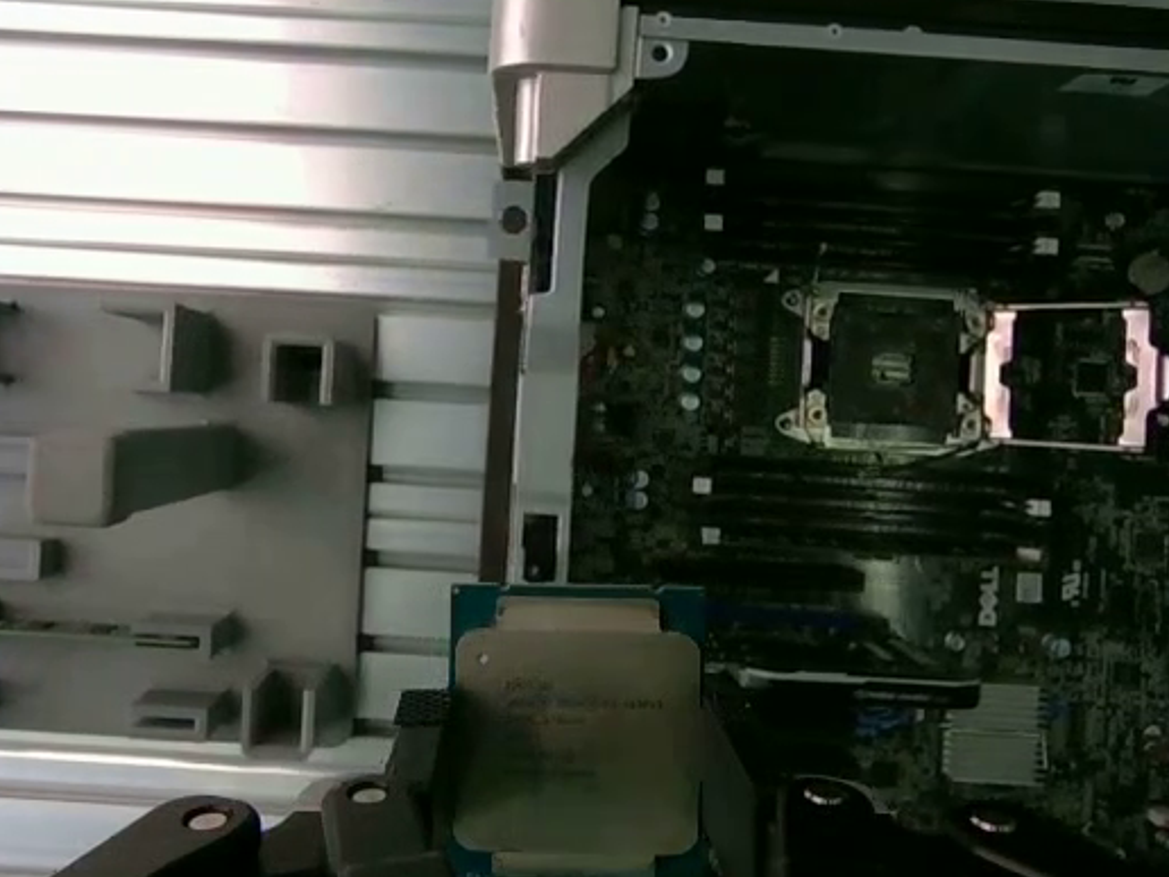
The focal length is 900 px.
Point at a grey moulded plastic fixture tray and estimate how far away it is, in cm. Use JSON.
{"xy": [198, 467], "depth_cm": 37.8}
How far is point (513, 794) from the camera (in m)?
0.151
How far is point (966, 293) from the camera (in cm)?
40.3
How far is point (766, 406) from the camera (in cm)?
40.4
